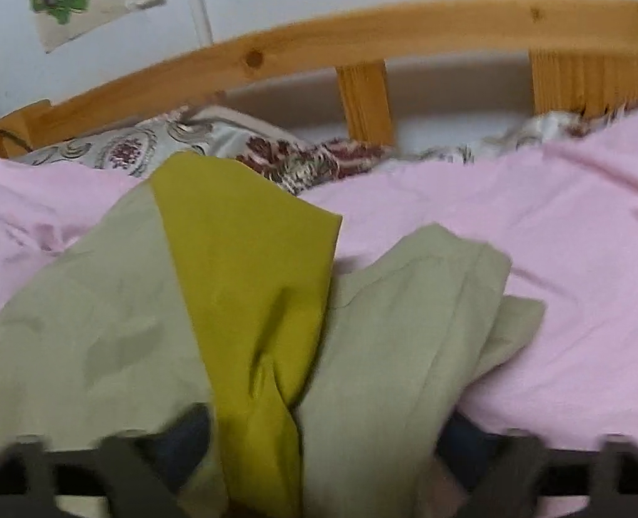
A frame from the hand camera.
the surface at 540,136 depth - 34.3cm
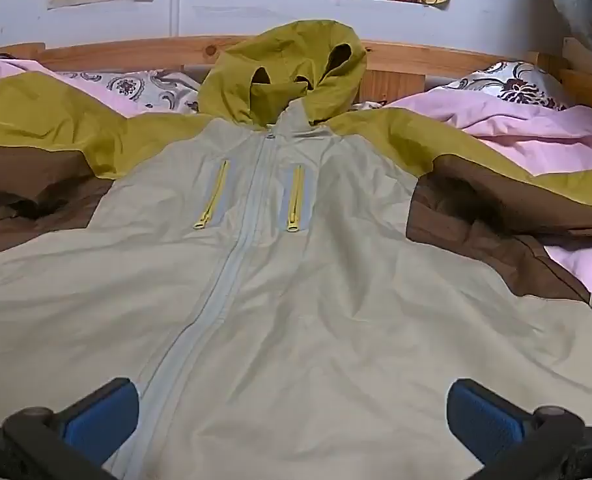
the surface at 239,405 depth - 24.0cm
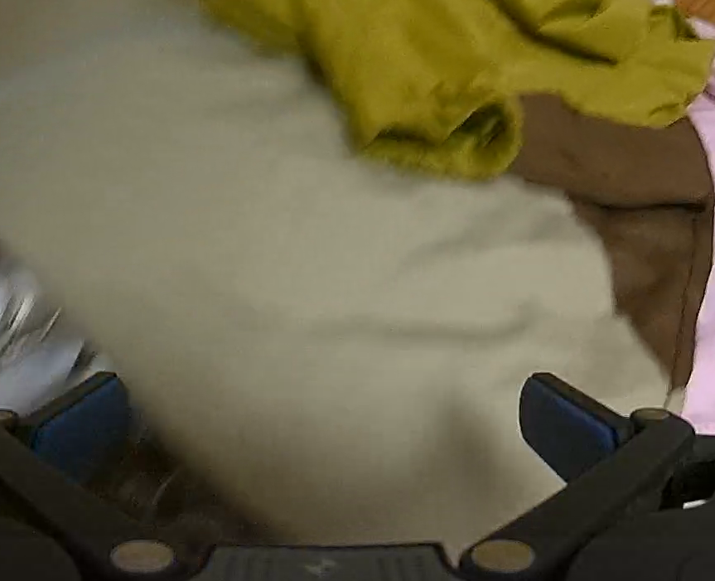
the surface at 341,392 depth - 19.2cm
